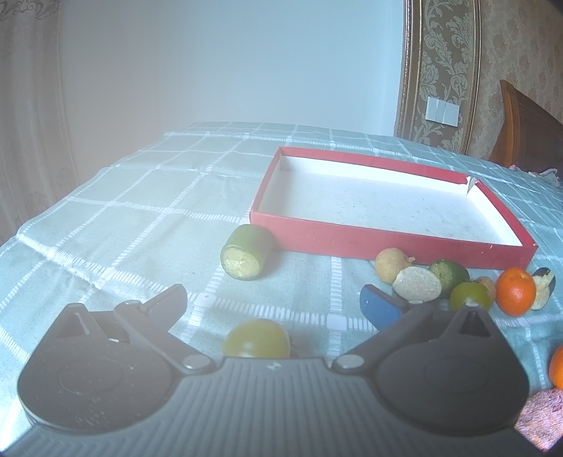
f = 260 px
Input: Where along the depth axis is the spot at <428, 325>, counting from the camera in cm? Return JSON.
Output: {"estimate_cm": 8.2}
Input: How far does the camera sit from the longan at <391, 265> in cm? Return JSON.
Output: {"estimate_cm": 17.8}
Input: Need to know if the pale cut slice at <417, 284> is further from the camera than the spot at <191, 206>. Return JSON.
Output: {"estimate": false}
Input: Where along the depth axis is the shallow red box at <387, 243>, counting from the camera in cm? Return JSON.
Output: {"estimate_cm": 19.1}
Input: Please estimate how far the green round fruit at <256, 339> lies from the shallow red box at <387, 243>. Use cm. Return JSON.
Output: {"estimate_cm": 13.0}
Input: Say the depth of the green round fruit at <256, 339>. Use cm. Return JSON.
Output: {"estimate_cm": 11.2}
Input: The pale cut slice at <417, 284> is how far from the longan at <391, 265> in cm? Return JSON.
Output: {"estimate_cm": 3.3}
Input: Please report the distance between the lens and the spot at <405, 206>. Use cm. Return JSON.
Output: {"estimate_cm": 29.0}
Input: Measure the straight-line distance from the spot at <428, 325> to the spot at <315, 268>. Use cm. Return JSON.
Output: {"estimate_cm": 12.4}
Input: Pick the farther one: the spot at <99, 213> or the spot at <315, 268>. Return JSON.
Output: {"estimate": "spot at <99, 213>"}
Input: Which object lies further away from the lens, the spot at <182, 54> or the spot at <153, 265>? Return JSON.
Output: {"estimate": "spot at <182, 54>"}
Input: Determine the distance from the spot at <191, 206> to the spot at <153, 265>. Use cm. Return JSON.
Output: {"estimate_cm": 9.8}
